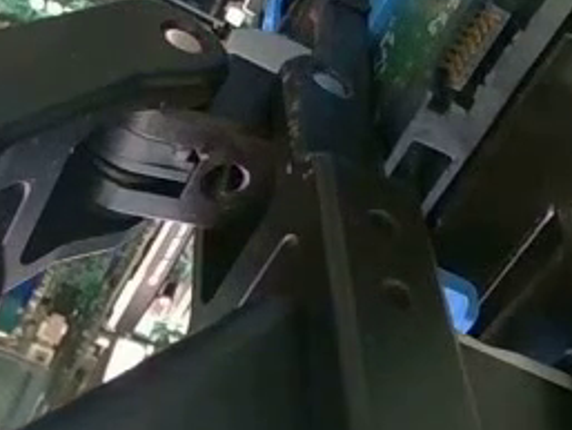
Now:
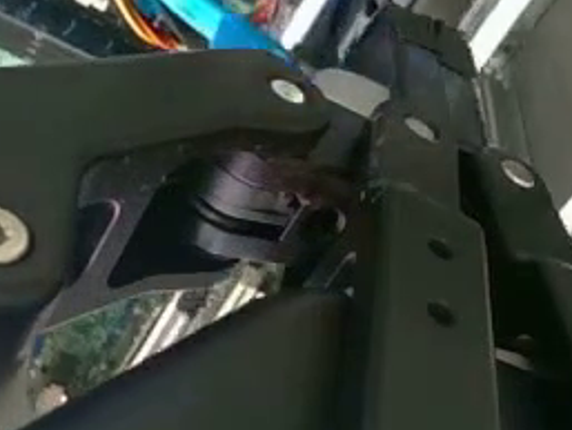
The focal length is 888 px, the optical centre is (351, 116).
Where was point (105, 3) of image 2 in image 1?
out of view
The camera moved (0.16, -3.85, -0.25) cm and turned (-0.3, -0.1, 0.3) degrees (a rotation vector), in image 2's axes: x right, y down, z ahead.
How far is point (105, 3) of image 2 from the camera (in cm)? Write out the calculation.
Match in image 1: out of view, so can't triangulate
Estimated depth ~ 33.6 cm
